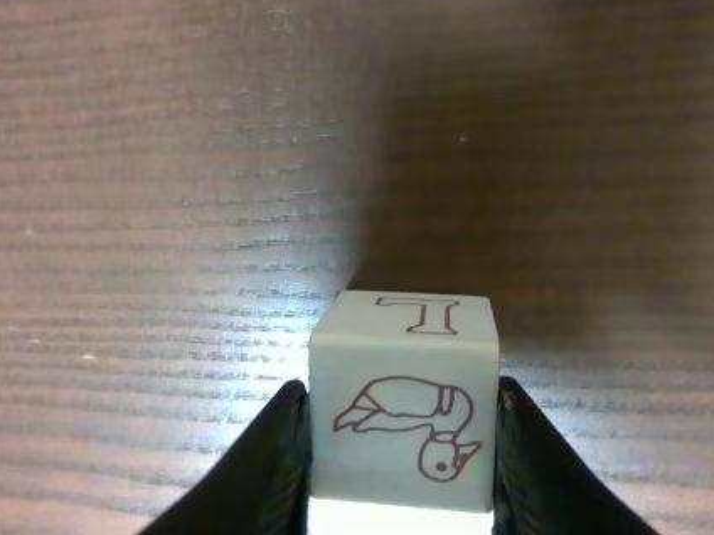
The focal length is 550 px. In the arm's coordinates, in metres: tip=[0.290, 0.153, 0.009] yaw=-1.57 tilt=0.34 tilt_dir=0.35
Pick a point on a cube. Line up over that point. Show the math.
Cube: pixel (403, 377)
Spot straight below the gripper: (391, 430)
Gap right in the picture ≈ 0.003 m
Gap up in the picture ≈ 0.013 m
Picture right, in the arm's axes = (cos(yaw), sin(yaw)) = (cos(-1.57), sin(-1.57)) = (0.001, -1.000)
Picture up, in the arm's axes = (-sin(yaw), cos(yaw)) = (1.000, 0.001)
Move = gap right * picture right + gap up * picture up = 0.003 * (0.001, -1.000) + 0.013 * (1.000, 0.001) = (0.013, -0.003) m
New position = tip + move = (0.290, 0.153) + (0.013, -0.003) = (0.303, 0.150) m
Length of the move = sqrt(0.013^2 + (-0.003)^2) = 0.013 m
Lined up before the move (within 0.02 m)? 0.013 < 0.02, so yes
